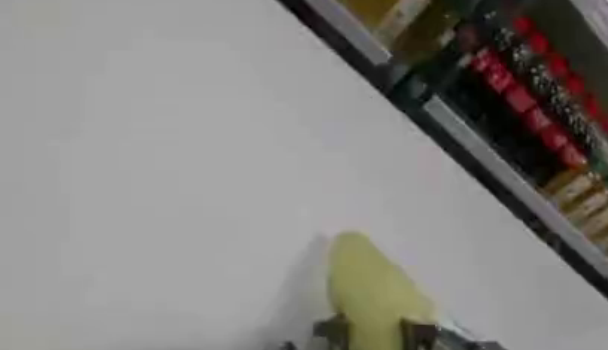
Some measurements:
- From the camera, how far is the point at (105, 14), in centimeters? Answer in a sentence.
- The distance between the lens and the point at (105, 14) is 26.6 centimeters.
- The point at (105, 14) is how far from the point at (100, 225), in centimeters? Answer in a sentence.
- The vector from the point at (100, 225) to the point at (105, 14) has a length of 13.7 centimeters.
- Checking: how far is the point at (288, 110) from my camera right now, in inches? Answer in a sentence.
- The point at (288, 110) has a depth from the camera of 13.5 inches.
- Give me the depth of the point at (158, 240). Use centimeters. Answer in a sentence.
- The point at (158, 240) appears at a camera distance of 18.9 centimeters.
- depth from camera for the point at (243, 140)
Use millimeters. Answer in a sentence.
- The depth of the point at (243, 140) is 278 millimeters.
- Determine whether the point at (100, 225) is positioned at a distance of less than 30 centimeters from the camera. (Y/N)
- Y
